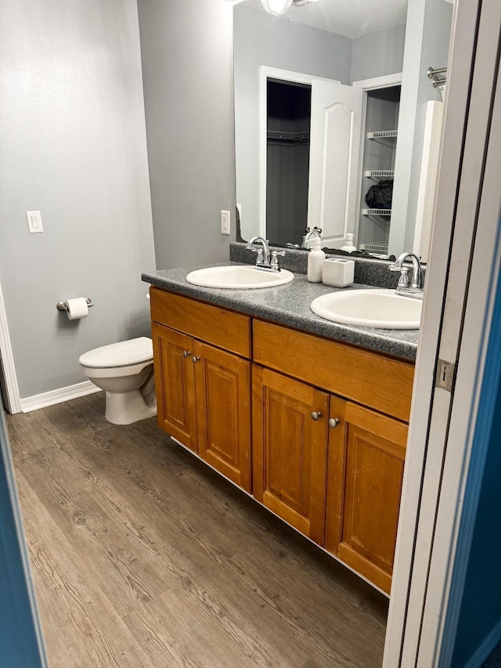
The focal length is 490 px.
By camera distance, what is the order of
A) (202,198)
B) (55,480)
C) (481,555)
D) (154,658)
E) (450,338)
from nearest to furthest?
(450,338) → (481,555) → (154,658) → (55,480) → (202,198)

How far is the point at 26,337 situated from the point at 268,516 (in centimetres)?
171

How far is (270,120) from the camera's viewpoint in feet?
7.32

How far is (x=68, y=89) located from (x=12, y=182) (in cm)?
58

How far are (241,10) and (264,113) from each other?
0.46 m

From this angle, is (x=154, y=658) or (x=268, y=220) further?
(x=268, y=220)

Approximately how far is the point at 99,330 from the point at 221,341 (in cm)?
146

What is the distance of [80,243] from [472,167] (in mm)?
2451

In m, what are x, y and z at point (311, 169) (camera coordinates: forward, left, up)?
(2.12, -0.26, 0.71)

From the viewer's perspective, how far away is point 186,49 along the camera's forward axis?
8.21ft

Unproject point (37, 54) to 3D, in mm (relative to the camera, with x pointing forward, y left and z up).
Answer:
(2490, 1082, 1418)

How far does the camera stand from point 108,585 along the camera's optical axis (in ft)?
5.40

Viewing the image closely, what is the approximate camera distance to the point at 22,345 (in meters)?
2.76

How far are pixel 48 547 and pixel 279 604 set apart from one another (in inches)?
34.4

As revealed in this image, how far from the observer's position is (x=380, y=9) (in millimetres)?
1743

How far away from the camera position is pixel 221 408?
1.94 m

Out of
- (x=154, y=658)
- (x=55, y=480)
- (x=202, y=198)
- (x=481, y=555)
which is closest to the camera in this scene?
(x=481, y=555)

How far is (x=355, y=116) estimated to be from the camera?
1.90 meters

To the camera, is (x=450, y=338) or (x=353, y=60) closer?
(x=450, y=338)

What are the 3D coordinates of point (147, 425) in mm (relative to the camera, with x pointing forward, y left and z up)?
(2699, 566, -504)

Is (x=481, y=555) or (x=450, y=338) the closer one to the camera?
(x=450, y=338)

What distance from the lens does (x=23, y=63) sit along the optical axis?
2459 millimetres

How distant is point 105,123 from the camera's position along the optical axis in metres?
2.80
